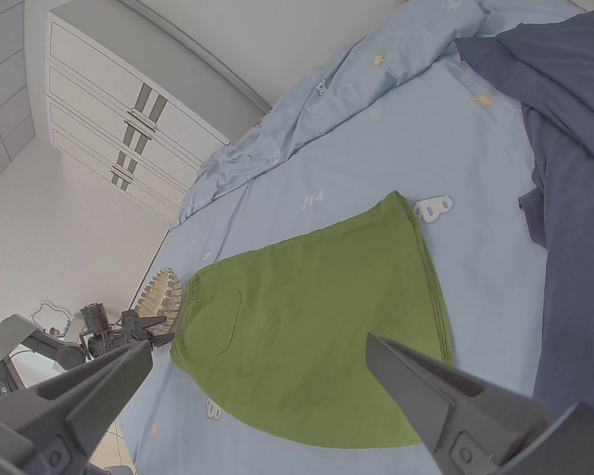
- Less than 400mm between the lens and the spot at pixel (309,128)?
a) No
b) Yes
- a) No
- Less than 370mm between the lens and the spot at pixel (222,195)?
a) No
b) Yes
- a) No
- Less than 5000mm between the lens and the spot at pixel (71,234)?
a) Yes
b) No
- a) Yes
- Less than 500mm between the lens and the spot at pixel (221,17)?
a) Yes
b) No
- b) No
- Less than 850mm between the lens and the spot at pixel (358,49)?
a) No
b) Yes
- b) Yes
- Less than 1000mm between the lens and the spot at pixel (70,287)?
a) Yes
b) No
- b) No
